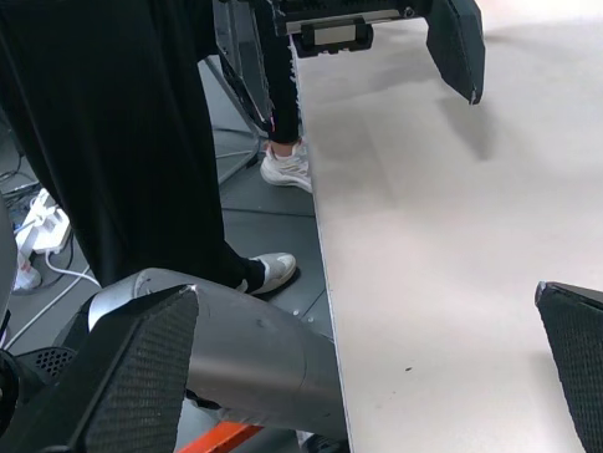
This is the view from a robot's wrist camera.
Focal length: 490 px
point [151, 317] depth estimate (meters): 0.079
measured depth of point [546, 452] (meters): 0.107
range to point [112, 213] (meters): 0.785
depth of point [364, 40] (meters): 0.225
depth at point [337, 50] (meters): 0.225
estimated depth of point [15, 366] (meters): 0.239
